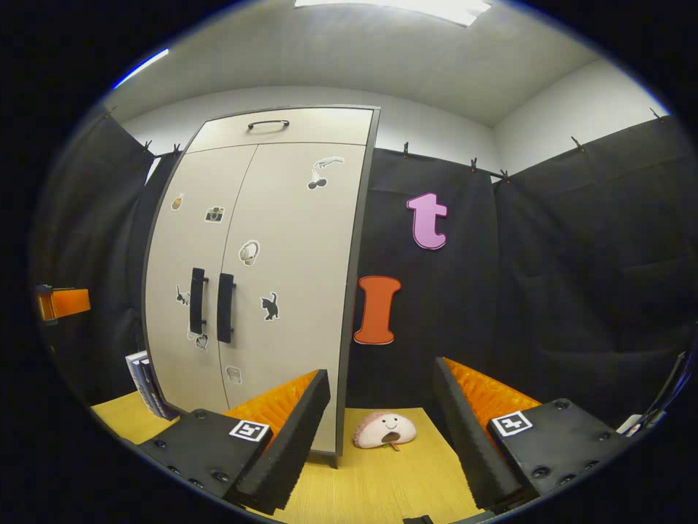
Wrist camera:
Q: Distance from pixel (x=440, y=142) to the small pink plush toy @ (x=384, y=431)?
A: Roughly 2354 mm.
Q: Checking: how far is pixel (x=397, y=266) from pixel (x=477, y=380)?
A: Roughly 861 mm.
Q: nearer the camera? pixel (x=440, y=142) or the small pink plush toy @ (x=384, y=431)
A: The small pink plush toy @ (x=384, y=431).
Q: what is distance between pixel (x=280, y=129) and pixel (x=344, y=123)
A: Roughly 165 mm.
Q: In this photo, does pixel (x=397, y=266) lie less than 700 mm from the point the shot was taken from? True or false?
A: False.
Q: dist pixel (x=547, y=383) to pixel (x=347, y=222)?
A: Roughly 1021 mm.
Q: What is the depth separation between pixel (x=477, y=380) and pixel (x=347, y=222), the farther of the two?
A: Roughly 359 mm.
